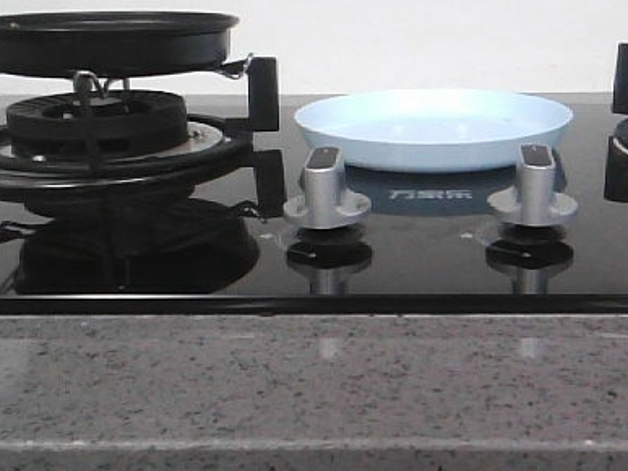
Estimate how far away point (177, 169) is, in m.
0.475
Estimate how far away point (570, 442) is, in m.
0.233
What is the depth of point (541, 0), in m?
0.752
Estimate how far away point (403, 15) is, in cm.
75.9
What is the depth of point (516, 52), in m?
0.769
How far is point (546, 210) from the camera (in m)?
0.349
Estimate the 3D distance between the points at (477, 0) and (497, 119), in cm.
21.7
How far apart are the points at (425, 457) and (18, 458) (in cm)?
12.0
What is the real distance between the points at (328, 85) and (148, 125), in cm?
32.2
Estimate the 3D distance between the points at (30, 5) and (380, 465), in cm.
72.0
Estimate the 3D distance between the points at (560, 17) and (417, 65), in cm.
14.2
